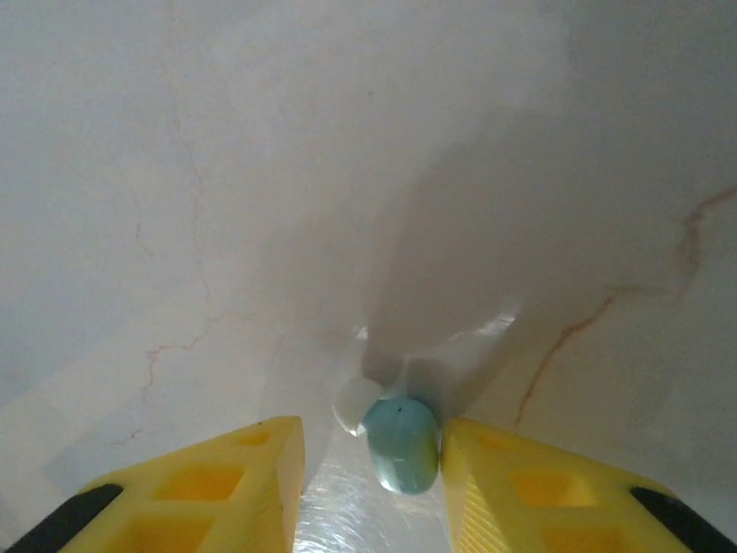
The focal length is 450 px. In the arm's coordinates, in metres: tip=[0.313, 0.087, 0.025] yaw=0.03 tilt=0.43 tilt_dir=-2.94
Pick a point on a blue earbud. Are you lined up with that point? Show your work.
Blue earbud: at (402, 445)
Where the gripper would land: (372, 438)
Error right in the picture ≈ 0.007 m
Error up in the picture ≈ 0.002 m
Picture right, in the arm's axes = (cos(yaw), sin(yaw)) = (cos(0.03), sin(0.03)) = (1.000, 0.030)
Picture up, in the arm's axes = (-sin(yaw), cos(yaw)) = (-0.030, 1.000)
Move = error right · picture right + error up · picture up = 0.007 · (1.000, 0.030) + 0.002 · (-0.030, 1.000) = (0.007, 0.002) m
Goal = tip + move = (0.313, 0.087) + (0.007, 0.002) = (0.320, 0.089) m
Distance to move = √(0.007² + 0.002²) = 0.007 m
Lined up (within 0.02 m)? 0.007 < 0.02, so yes
